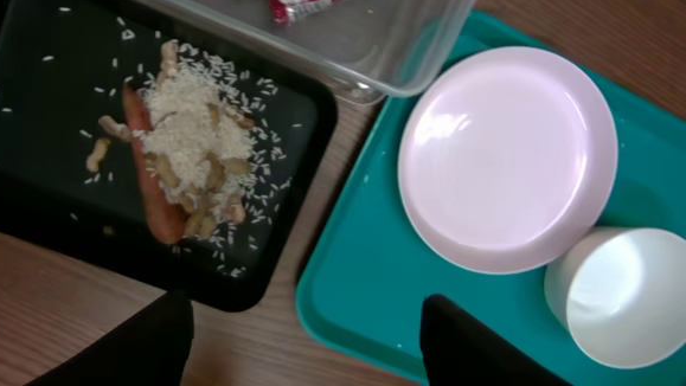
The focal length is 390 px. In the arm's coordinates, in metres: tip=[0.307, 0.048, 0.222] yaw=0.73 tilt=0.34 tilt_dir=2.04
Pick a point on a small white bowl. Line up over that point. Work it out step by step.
Small white bowl: at (616, 281)
Spot straight below the gripper: (281, 180)
Gap right in the picture ≈ 0.311 m
Gap up in the picture ≈ -0.093 m
Picture right, in the arm's axes = (cos(yaw), sin(yaw)) = (cos(0.73), sin(0.73)) = (0.745, 0.667)
Picture up, in the arm's axes = (-sin(yaw), cos(yaw)) = (-0.667, 0.745)
Move = gap right * picture right + gap up * picture up = 0.311 * (0.745, 0.667) + (-0.093) * (-0.667, 0.745) = (0.294, 0.138) m
New position = tip + move = (0.307, 0.048) + (0.294, 0.138) = (0.601, 0.186) m
Length of the move = sqrt(0.294^2 + 0.138^2) = 0.325 m
Already lined up (within 0.02 m)? 0.325 >= 0.02, so no
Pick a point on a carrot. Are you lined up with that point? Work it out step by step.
Carrot: at (166, 216)
Spot straight below the gripper: (281, 180)
Gap right in the picture ≈ -0.087 m
Gap up in the picture ≈ -0.024 m
Picture right, in the arm's axes = (cos(yaw), sin(yaw)) = (cos(0.73), sin(0.73)) = (0.745, 0.667)
Picture up, in the arm's axes = (-sin(yaw), cos(yaw)) = (-0.667, 0.745)
Move = gap right * picture right + gap up * picture up = -0.087 * (0.745, 0.667) + (-0.024) * (-0.667, 0.745) = (-0.049, -0.076) m
New position = tip + move = (0.307, 0.048) + (-0.049, -0.076) = (0.258, -0.028) m
Length of the move = sqrt((-0.049)^2 + (-0.076)^2) = 0.090 m
Lined up (within 0.02 m)? 0.090 >= 0.02, so no
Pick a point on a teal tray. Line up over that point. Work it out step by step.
Teal tray: at (376, 271)
Spot straight below the gripper: (281, 180)
Gap right in the picture ≈ 0.084 m
Gap up in the picture ≈ -0.082 m
Picture right, in the arm's axes = (cos(yaw), sin(yaw)) = (cos(0.73), sin(0.73)) = (0.745, 0.667)
Picture up, in the arm's axes = (-sin(yaw), cos(yaw)) = (-0.667, 0.745)
Move = gap right * picture right + gap up * picture up = 0.084 * (0.745, 0.667) + (-0.082) * (-0.667, 0.745) = (0.117, -0.005) m
New position = tip + move = (0.307, 0.048) + (0.117, -0.005) = (0.424, 0.043) m
Length of the move = sqrt(0.117^2 + (-0.005)^2) = 0.117 m
Already lined up (within 0.02 m)? 0.117 >= 0.02, so no
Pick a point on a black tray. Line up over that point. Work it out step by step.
Black tray: at (15, 194)
Spot straight below the gripper: (281, 180)
Gap right in the picture ≈ -0.212 m
Gap up in the picture ≈ -0.012 m
Picture right, in the arm's axes = (cos(yaw), sin(yaw)) = (cos(0.73), sin(0.73)) = (0.745, 0.667)
Picture up, in the arm's axes = (-sin(yaw), cos(yaw)) = (-0.667, 0.745)
Move = gap right * picture right + gap up * picture up = -0.212 * (0.745, 0.667) + (-0.012) * (-0.667, 0.745) = (-0.150, -0.150) m
New position = tip + move = (0.307, 0.048) + (-0.150, -0.150) = (0.157, -0.102) m
Length of the move = sqrt((-0.150)^2 + (-0.150)^2) = 0.212 m
Already lined up (within 0.02 m)? 0.212 >= 0.02, so no
